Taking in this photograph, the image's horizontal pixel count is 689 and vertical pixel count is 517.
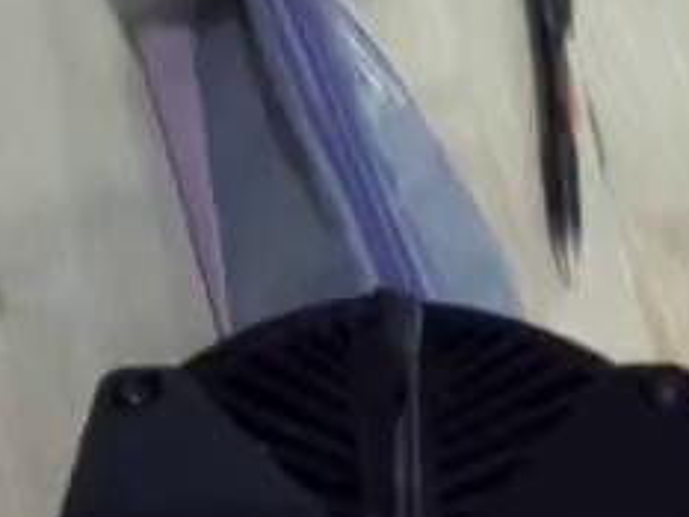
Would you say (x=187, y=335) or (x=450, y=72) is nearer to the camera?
(x=187, y=335)

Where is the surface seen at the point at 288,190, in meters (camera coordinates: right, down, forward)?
(-0.015, -0.018, 0.287)

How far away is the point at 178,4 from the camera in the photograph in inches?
13.59

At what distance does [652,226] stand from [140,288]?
0.180m

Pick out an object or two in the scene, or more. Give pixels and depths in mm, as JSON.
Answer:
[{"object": "bag", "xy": [320, 137], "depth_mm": 271}]

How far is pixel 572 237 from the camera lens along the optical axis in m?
0.372

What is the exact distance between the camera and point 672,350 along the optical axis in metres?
0.377

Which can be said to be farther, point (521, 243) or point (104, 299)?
point (521, 243)

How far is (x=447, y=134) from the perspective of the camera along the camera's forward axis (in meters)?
0.377

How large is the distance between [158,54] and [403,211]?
11.4 cm

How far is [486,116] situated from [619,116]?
5.0 centimetres

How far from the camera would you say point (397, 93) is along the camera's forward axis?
1.033 feet

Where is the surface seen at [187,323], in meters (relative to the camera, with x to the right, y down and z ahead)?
(-0.050, 0.021, 0.352)

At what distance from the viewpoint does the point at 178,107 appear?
337 mm

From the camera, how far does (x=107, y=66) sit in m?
0.361

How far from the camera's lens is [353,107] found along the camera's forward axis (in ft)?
0.886

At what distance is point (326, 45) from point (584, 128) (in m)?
0.145
